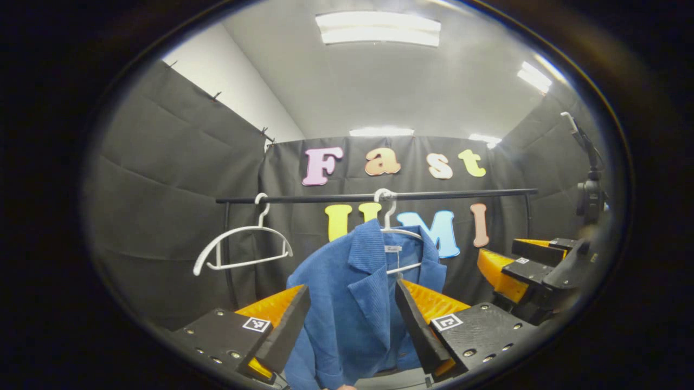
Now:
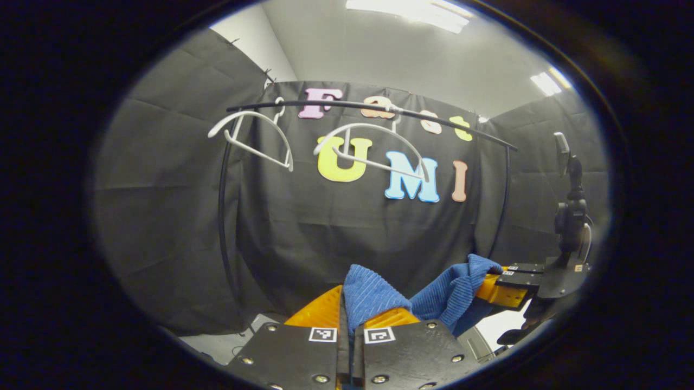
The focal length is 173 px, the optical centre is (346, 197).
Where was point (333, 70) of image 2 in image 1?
[335, 120]
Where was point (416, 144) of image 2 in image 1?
[428, 196]
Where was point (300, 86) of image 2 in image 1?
[299, 147]
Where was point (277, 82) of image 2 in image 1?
[277, 143]
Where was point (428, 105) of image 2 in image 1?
[433, 146]
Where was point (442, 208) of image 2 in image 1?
[463, 259]
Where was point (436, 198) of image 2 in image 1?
[456, 251]
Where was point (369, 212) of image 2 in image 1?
hidden
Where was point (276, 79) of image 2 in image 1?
[275, 139]
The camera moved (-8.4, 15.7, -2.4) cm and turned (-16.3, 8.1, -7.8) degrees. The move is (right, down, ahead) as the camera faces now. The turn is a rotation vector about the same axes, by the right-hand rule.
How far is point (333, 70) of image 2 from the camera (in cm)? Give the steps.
In image 1: (335, 120)
Lens distortion: too large to triangulate
Depth ~ 208.1 cm
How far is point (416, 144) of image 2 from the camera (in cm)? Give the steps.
In image 1: (428, 196)
Lens distortion: too large to triangulate
Depth ~ 98.9 cm
